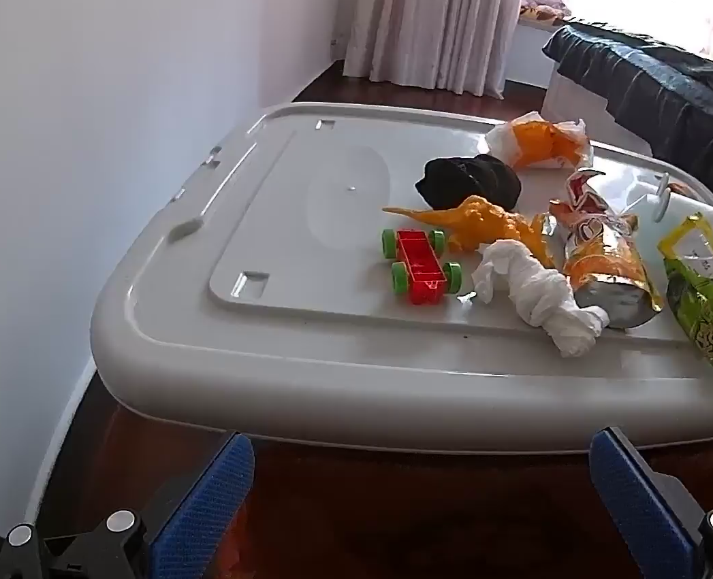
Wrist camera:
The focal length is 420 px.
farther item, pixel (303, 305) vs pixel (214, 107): Pixel (214, 107).
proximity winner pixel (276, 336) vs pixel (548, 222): Pixel (276, 336).
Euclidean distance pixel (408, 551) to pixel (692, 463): 226 mm.
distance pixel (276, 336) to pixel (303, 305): 27 mm.
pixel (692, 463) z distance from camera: 203 mm.
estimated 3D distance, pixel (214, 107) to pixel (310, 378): 828 mm.
